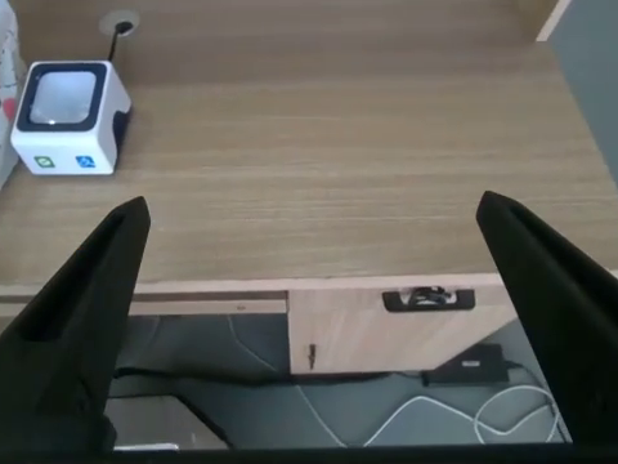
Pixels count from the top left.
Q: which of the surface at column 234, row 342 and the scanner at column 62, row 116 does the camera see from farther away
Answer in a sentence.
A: Of the surface at column 234, row 342 and the scanner at column 62, row 116, the one sitting further away is the surface at column 234, row 342.
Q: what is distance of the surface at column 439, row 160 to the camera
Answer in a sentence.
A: The distance between the lens and the surface at column 439, row 160 is 45 cm.
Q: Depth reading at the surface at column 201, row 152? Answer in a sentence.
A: The surface at column 201, row 152 is at a depth of 44 cm.
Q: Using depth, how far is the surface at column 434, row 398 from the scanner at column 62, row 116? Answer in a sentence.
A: The distance separating the surface at column 434, row 398 and the scanner at column 62, row 116 is roughly 96 cm.
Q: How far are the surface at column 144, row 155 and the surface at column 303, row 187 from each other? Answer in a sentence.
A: The estimated distance from the surface at column 303, row 187 to the surface at column 144, row 155 is 17 cm.
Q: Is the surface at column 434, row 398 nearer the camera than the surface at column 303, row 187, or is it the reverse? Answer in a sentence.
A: In the depth comparison of the surface at column 434, row 398 and the surface at column 303, row 187, the closer one is the surface at column 303, row 187.
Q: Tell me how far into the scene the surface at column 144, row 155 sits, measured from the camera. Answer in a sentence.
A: The z-distance from the camera to the surface at column 144, row 155 is 43 cm.
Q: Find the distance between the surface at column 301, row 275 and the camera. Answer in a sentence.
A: The surface at column 301, row 275 appears at a camera distance of 38 cm.
